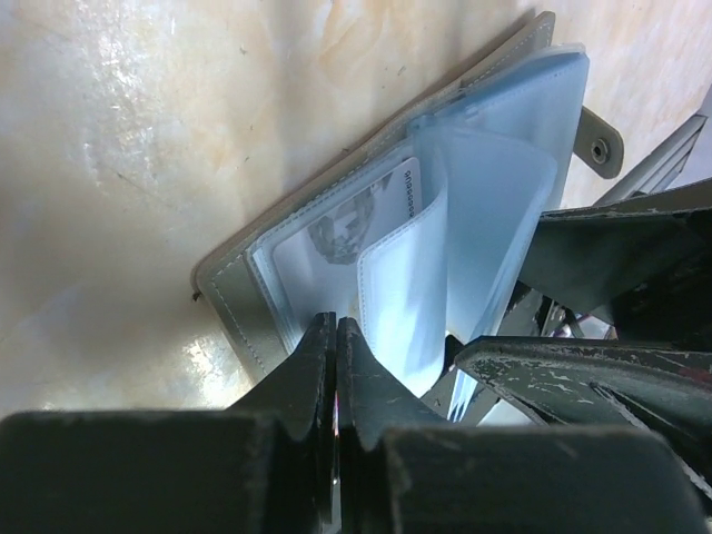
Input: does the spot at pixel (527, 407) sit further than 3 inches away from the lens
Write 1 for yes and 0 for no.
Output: 1
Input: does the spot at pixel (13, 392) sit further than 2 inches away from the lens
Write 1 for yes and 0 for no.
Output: 1
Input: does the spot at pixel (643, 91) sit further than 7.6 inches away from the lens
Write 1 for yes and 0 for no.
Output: 1
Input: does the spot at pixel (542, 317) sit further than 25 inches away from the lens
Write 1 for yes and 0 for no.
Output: 0
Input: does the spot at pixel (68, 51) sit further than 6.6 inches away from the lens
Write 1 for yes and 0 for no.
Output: 0
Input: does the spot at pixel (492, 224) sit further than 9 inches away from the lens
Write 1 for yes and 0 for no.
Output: 0
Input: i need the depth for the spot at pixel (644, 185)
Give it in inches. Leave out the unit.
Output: 20.2
